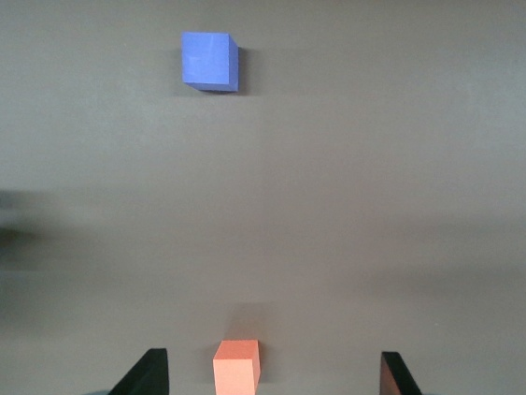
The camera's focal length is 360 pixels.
Ranking the objects by how close they appear to the image's bottom edge, closest first, does the purple block at pixel (x=207, y=61) rank above the orange block at pixel (x=235, y=368)?
no
Suppose the photo is turned upside down. Does the orange block at pixel (x=235, y=368) end up nearer the top than the purple block at pixel (x=207, y=61)?
yes
